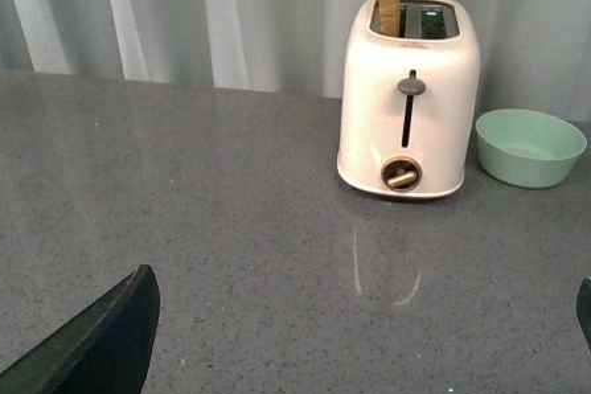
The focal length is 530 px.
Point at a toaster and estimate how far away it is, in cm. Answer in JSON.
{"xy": [413, 82], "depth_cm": 45.5}
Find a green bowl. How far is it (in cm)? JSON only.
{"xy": [518, 161], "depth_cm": 55.6}
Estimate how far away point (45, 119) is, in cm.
71.8
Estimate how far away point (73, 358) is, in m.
0.073
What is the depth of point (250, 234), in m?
0.505
